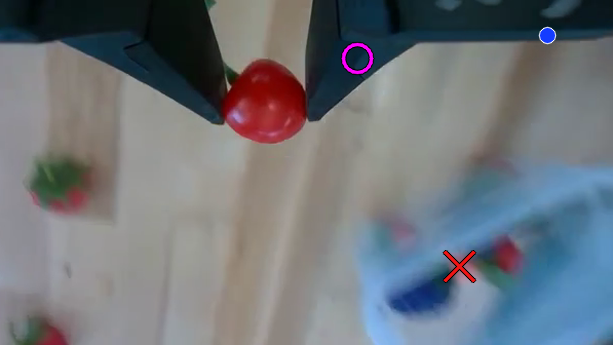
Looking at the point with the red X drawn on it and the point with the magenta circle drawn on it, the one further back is the point with the red X drawn on it.
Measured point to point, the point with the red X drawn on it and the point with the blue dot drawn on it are 10 inches apart.
